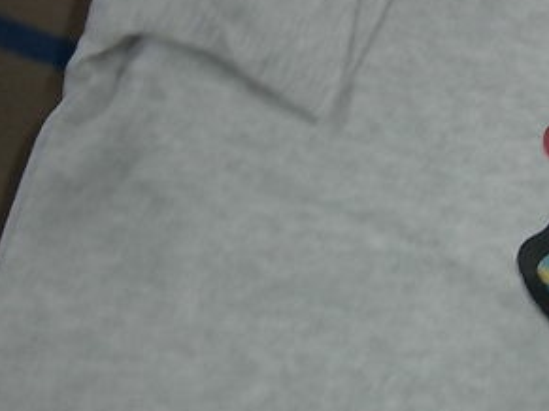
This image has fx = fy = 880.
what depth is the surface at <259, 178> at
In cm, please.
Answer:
28.9 centimetres.
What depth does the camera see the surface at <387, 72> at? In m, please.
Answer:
0.307 metres.
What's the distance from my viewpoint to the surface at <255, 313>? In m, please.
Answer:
0.282 metres.
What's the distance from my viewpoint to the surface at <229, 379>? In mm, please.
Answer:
278 millimetres.
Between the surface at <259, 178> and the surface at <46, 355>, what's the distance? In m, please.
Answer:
0.084 metres.
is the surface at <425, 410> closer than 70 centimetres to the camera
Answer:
Yes.
